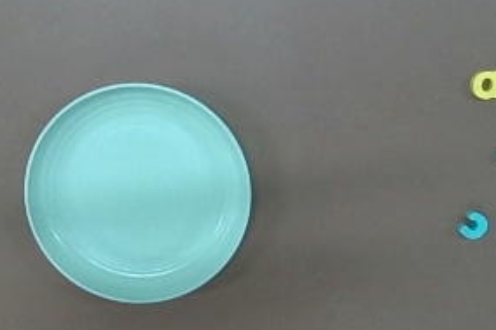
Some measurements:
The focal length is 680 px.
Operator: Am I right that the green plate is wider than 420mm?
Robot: No.
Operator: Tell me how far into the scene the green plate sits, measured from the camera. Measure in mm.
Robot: 612
